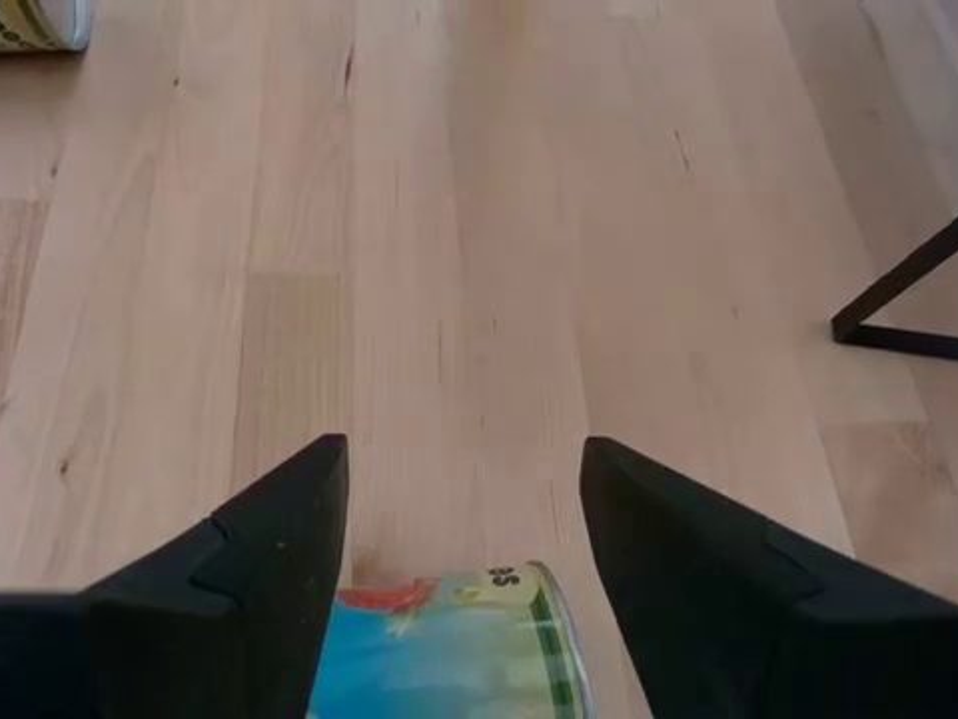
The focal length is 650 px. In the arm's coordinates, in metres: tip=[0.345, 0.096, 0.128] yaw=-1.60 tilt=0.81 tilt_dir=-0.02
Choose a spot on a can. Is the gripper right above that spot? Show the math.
Can: pixel (446, 648)
Spot straight below the gripper: (439, 579)
Offset right in the image: about -0.001 m
Offset up in the image: about -0.025 m
Image right, in the arm's axes = (cos(yaw), sin(yaw)) = (cos(-1.60), sin(-1.60)) = (-0.029, -1.000)
Image up, in the arm's axes = (-sin(yaw), cos(yaw)) = (1.000, -0.029)
Move = offset right * image right + offset up * image up = -0.001 * (-0.029, -1.000) + (-0.025) * (1.000, -0.029) = (-0.025, 0.002) m
New position = tip + move = (0.345, 0.096) + (-0.025, 0.002) = (0.320, 0.098) m
Distance to move = sqrt((-0.025)^2 + 0.002^2) = 0.025 m
Lined up (within 0.02 m)? 0.025 >= 0.02, so no
